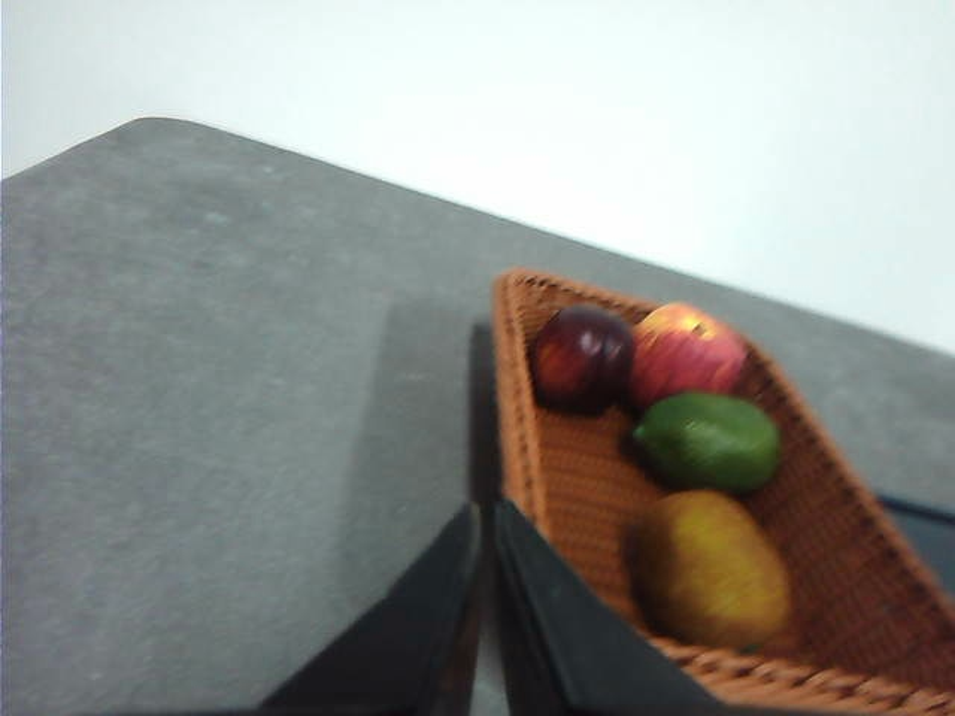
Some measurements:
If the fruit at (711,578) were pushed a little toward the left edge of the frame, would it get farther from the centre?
no

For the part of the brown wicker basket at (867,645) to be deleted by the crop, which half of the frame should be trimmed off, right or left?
right

